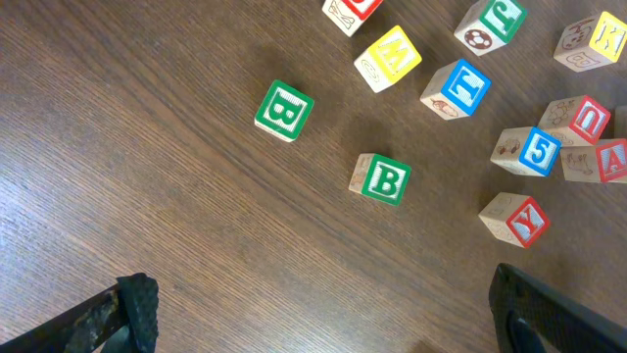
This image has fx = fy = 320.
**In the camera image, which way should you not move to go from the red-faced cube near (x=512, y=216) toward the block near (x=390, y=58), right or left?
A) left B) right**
B) right

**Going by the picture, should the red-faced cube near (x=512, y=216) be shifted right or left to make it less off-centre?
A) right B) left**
B) left

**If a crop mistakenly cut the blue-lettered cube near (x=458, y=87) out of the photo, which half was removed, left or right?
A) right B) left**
A) right

